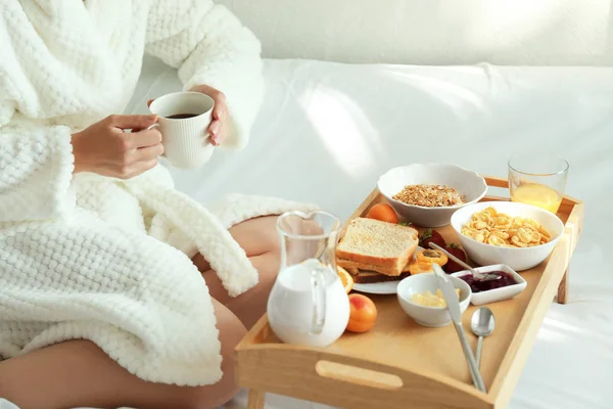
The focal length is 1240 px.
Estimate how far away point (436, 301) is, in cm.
162.3
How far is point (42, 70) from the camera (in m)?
1.756
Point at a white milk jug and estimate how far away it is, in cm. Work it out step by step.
Pixel: (308, 282)
Edges: (308, 214), (309, 346)
Apparent size = √((309 − 308)² + (346 − 214)²) = 132 px
Actual size ≈ 16.4 cm
Distance = focal length × actual size ÷ apparent size = 1240 × 16.4 ÷ 132 = 154.1 cm
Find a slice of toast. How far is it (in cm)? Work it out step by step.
Pixel: (377, 245)
Edges: (338, 242), (416, 247)
Apparent size = √((416 − 338)² + (247 − 242)²) = 78 px
Actual size ≈ 10.9 cm
Distance = focal length × actual size ÷ apparent size = 1240 × 10.9 ÷ 78 = 173.3 cm
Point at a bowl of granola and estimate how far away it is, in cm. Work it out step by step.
Pixel: (430, 191)
Edges: (381, 192), (486, 190)
Apparent size = √((486 − 381)² + (192 − 190)²) = 105 px
Actual size ≈ 16.1 cm
Distance = focal length × actual size ÷ apparent size = 1240 × 16.1 ÷ 105 = 190.1 cm
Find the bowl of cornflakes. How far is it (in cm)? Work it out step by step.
Pixel: (507, 233)
Edges: (452, 226), (559, 238)
Apparent size = √((559 − 452)² + (238 − 226)²) = 108 px
Actual size ≈ 15.3 cm
Distance = focal length × actual size ÷ apparent size = 1240 × 15.3 ÷ 108 = 175.7 cm
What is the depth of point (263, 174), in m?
2.272
